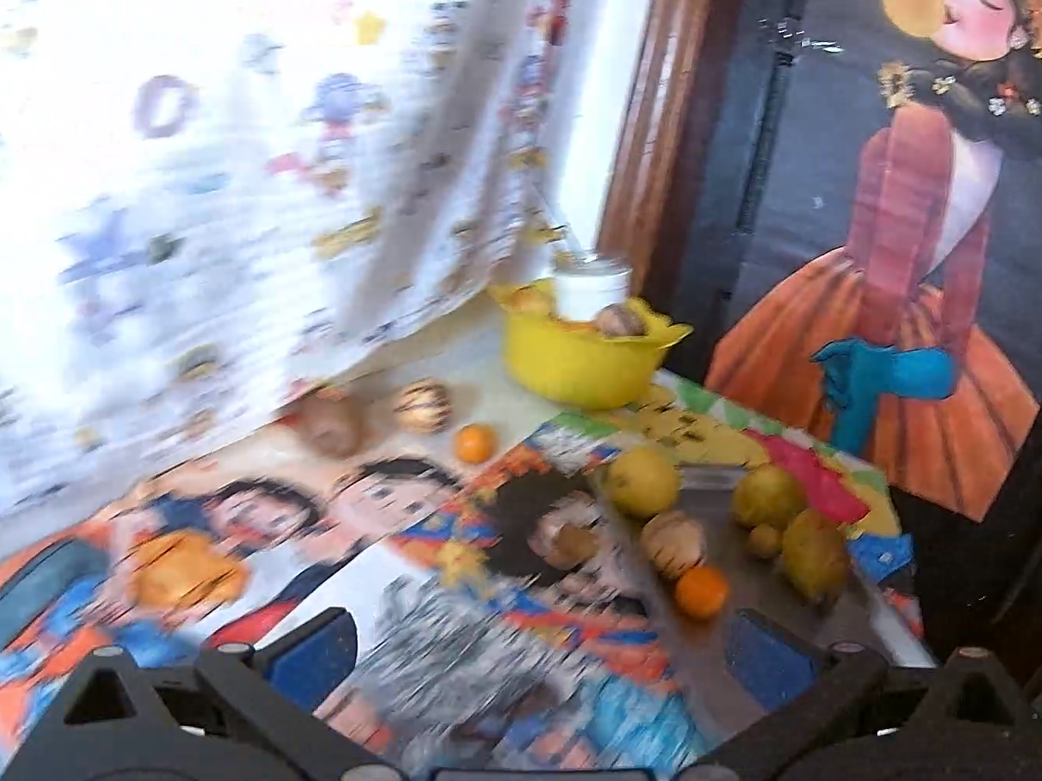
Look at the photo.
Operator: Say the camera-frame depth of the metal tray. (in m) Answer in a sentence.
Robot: The metal tray is at a depth of 0.373 metres.
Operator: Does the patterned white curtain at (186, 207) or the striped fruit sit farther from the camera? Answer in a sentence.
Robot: From the camera's viewpoint, the farther of the patterned white curtain and the striped fruit is the striped fruit.
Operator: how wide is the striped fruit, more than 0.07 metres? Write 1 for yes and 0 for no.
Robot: 0
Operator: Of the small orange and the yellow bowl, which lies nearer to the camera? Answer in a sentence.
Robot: Looking at the small orange and the yellow bowl, what sits nearer the lens is the small orange.
